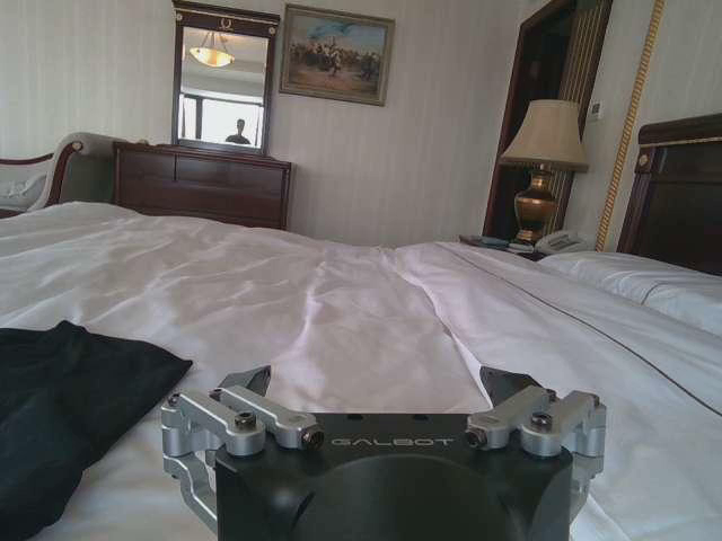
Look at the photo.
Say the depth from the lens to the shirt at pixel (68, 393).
Roughly 0.413 meters from the viewpoint.
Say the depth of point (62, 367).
Roughly 0.457 meters from the viewpoint.
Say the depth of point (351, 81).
Roughly 3.291 meters from the viewpoint.
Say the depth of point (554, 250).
Roughly 1.965 meters from the viewpoint.
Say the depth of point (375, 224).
Roughly 3.552 meters from the viewpoint.
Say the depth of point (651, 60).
Roughly 1.862 meters from the viewpoint.
